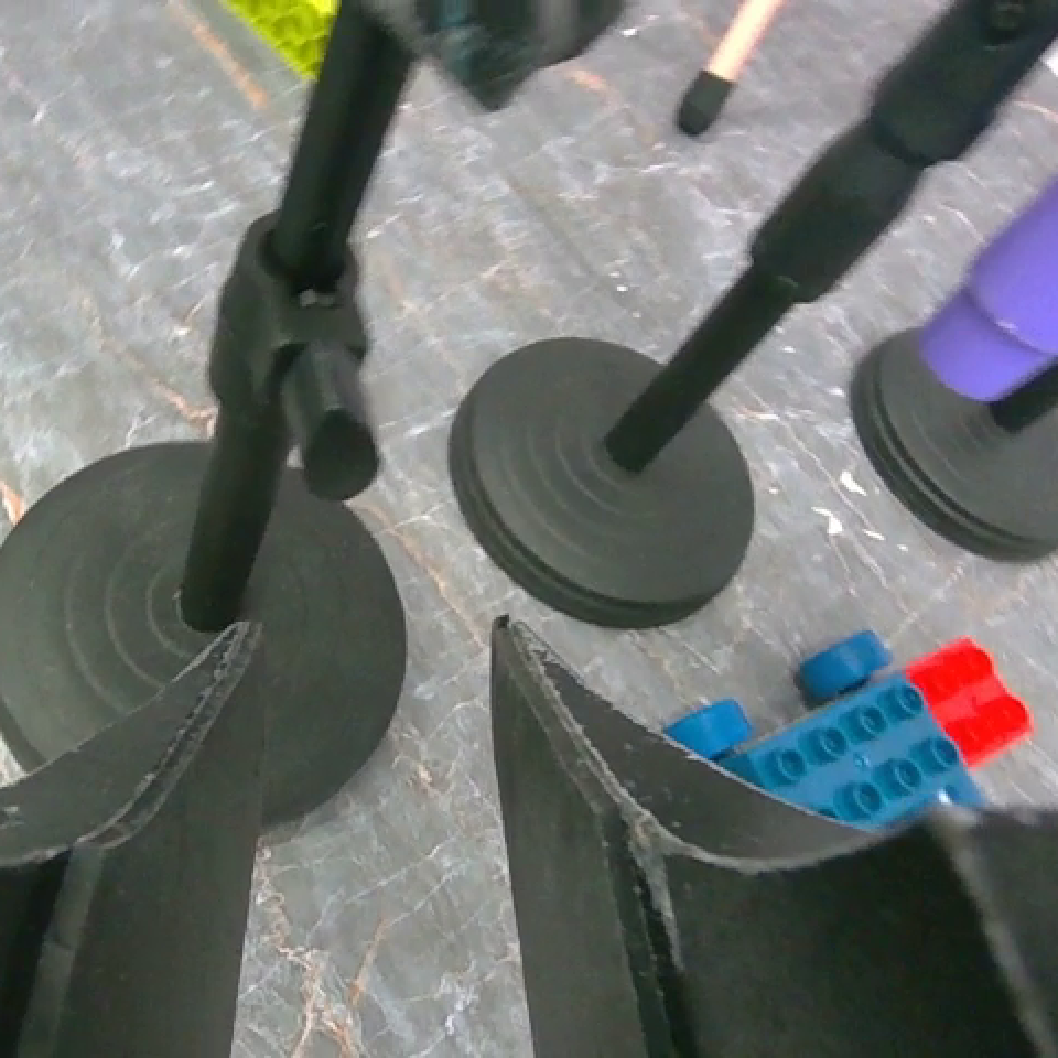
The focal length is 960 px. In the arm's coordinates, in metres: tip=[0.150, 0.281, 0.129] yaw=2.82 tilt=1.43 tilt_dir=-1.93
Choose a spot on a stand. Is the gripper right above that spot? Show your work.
Stand: at (117, 583)
Spot straight below the gripper: (257, 821)
Gap right in the picture ≈ -0.044 m
Gap up in the picture ≈ 0.053 m
Picture right, in the arm's axes = (cos(yaw), sin(yaw)) = (cos(2.82), sin(2.82)) = (-0.949, 0.316)
Picture up, in the arm's axes = (-sin(yaw), cos(yaw)) = (-0.316, -0.949)
Move = gap right × picture right + gap up × picture up = -0.044 × (-0.949, 0.316) + 0.053 × (-0.316, -0.949) = (0.025, -0.064) m
New position = tip + move = (0.150, 0.281) + (0.025, -0.064) = (0.175, 0.217) m
Distance to move = √(0.025² + (-0.064)²) = 0.069 m
Lined up (within 0.02 m)? 0.069 ≥ 0.02, so no
